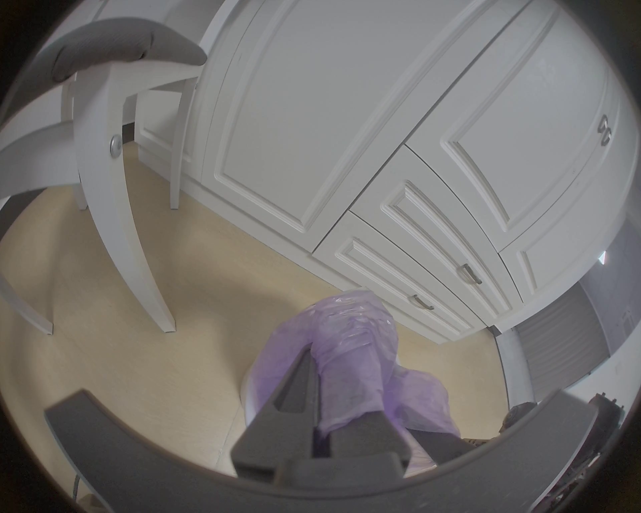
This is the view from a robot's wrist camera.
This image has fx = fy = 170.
please estimate depth for the spot at (242, 313)
A rough figure will do.
Depth: 0.39 m.
From the camera, how far is the spot at (369, 115)? A rough figure will do.
0.26 m.
What's the z-distance of the spot at (279, 121) from the camera? A rough figure will do.
0.29 m from the camera.
How far apart, point to point, are the spot at (369, 115) and the spot at (415, 312)? A rough figure will do.
Roughly 0.62 m.
Which is closer to the camera if you compare the spot at (415, 312) and the spot at (398, 261)?
The spot at (398, 261) is nearer.
